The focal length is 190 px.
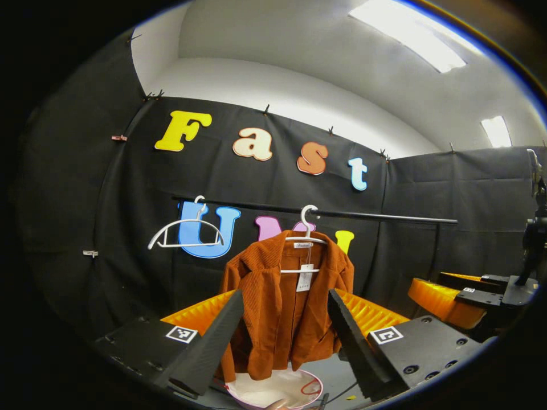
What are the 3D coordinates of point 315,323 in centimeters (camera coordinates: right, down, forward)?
(11.7, 40.2, 42.7)

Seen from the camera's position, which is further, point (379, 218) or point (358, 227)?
point (358, 227)

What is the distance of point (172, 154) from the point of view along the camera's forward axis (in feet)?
2.937

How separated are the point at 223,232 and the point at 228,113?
2.801 feet

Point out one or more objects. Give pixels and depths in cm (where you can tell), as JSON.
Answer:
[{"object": "orange jacket", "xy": [288, 302], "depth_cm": 44.0}, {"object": "pink-rimmed hamper", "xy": [273, 390]}]

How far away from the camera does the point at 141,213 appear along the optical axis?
31.47 inches

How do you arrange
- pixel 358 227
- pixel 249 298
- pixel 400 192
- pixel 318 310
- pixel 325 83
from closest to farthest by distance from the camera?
1. pixel 249 298
2. pixel 318 310
3. pixel 400 192
4. pixel 358 227
5. pixel 325 83

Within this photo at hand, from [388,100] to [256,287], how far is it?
108.25 inches

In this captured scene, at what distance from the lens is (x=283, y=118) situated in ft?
3.738

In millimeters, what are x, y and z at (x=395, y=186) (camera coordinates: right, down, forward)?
(774, -139, 974)

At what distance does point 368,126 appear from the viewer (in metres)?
1.751

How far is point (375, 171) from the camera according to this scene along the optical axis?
118.8 centimetres

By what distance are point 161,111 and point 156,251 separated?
39.97 inches

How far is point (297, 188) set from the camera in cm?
105.4

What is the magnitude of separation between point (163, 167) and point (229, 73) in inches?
67.17

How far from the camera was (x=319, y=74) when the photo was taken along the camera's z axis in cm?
174.2

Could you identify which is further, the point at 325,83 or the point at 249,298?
the point at 325,83

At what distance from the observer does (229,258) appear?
87.6 cm
